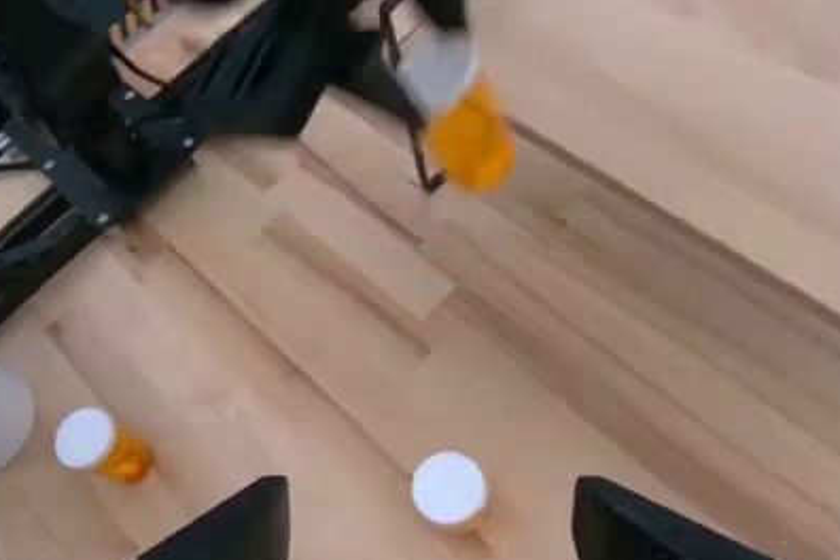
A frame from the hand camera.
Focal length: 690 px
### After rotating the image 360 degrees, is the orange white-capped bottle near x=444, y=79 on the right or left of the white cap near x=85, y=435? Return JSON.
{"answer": "right"}

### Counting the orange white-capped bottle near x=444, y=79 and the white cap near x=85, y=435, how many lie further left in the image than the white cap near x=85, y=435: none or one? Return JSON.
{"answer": "none"}

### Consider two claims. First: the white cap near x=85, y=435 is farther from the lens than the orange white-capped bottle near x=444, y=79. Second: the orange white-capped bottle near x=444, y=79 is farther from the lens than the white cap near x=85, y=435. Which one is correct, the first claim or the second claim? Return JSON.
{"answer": "the first claim"}

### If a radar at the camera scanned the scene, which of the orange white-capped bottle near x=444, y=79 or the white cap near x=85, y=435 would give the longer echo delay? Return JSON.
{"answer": "the white cap"}

